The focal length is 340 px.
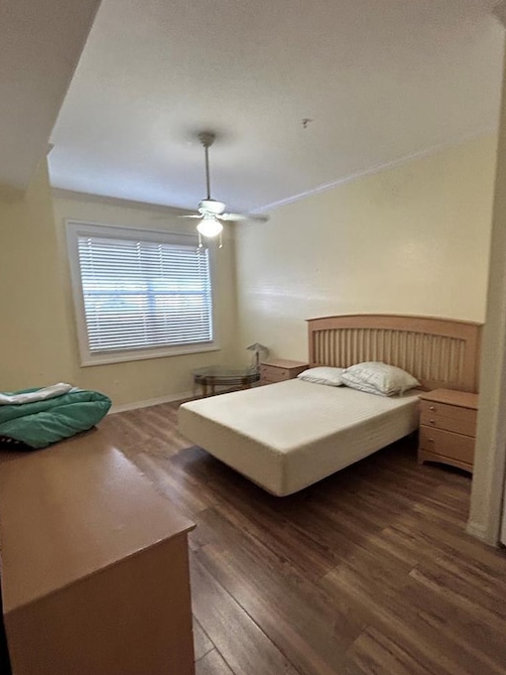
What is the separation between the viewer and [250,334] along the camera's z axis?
534 cm

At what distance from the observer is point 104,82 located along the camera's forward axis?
2.07 metres

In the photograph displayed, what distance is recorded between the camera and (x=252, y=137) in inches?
108

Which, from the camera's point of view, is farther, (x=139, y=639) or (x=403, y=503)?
(x=403, y=503)

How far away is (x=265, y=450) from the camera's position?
2067mm

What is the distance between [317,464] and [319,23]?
7.51ft

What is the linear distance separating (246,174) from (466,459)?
3238 millimetres

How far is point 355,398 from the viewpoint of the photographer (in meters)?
2.94

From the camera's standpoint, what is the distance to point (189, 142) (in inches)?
111

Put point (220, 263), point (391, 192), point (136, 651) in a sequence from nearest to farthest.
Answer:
point (136, 651) → point (391, 192) → point (220, 263)

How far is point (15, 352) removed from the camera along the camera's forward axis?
9.20 feet

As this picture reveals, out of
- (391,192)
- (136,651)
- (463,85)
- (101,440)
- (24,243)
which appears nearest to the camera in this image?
(136,651)

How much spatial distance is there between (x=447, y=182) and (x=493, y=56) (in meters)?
1.17

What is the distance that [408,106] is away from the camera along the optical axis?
2.33 metres

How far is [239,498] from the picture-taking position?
91.4 inches

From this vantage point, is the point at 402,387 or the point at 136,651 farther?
the point at 402,387

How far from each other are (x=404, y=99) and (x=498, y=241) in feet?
3.90

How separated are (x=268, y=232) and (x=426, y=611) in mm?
4330

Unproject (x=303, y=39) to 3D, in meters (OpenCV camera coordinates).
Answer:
(0.25, -1.43, 1.74)

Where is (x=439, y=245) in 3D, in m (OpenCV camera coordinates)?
(1.67, -0.81, 3.04)

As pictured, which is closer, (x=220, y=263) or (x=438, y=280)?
(x=438, y=280)

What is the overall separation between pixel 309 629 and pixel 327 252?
354cm

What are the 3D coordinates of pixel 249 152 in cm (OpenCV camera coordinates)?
(-2, -156, 304)
